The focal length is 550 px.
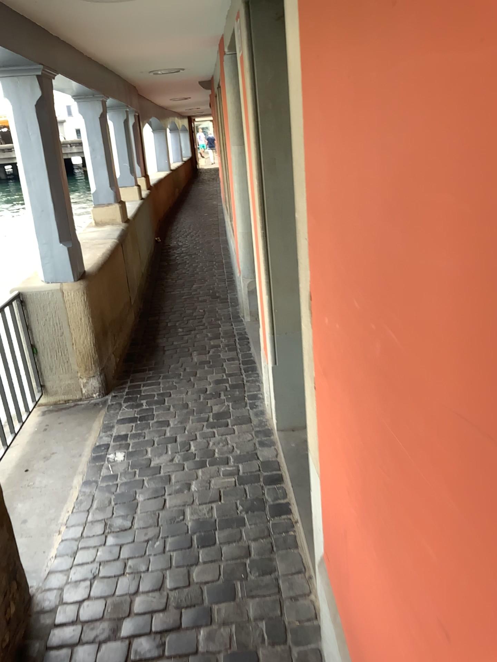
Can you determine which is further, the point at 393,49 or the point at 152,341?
the point at 152,341

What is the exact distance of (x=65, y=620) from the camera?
1.84m

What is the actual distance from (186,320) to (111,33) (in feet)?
7.22

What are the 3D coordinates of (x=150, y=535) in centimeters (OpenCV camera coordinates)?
(-39, 84, 219)

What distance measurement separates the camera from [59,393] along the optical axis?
341 cm

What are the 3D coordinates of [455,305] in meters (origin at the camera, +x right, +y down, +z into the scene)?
(0.19, -0.02, 0.50)

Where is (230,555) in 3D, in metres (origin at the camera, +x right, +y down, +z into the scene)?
(-0.06, 0.86, 2.04)

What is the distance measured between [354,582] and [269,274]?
1.70 meters

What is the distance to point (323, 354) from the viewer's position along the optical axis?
3.81 feet

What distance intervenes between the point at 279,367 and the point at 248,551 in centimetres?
102

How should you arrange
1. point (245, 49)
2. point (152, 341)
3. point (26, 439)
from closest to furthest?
point (245, 49), point (26, 439), point (152, 341)

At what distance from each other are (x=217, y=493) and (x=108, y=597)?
644mm

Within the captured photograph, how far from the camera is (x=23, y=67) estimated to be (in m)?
2.86

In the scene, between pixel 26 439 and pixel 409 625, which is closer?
pixel 409 625

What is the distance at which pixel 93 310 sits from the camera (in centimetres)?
354

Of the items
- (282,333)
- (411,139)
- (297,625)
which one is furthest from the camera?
(282,333)

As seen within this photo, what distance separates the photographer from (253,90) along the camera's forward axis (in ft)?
7.66

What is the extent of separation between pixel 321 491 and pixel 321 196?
0.69 m

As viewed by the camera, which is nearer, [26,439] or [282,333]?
[282,333]

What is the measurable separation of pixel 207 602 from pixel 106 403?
176 cm

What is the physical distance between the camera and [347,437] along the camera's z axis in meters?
1.05

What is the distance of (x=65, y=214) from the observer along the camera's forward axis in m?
3.16

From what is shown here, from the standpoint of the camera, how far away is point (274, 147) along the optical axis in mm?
2260
